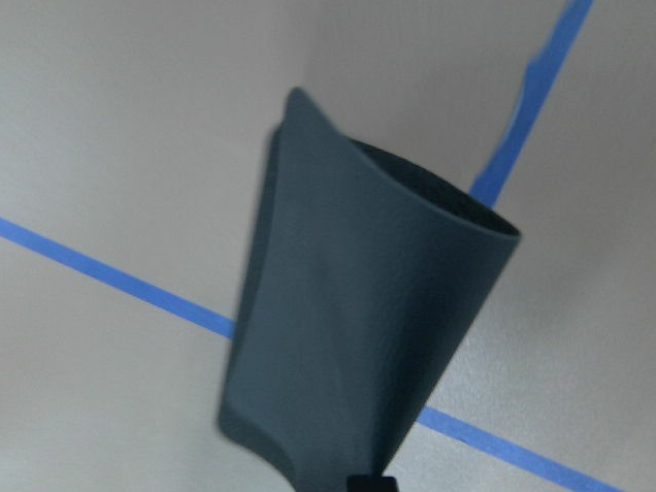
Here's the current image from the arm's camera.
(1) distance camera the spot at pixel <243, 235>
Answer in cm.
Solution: I'd estimate 20.6 cm.
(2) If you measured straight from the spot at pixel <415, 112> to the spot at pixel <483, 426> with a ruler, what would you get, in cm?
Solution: Close to 13.6 cm.
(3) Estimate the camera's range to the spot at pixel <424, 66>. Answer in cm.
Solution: It's 16.6 cm away.
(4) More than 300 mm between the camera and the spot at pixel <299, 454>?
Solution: No
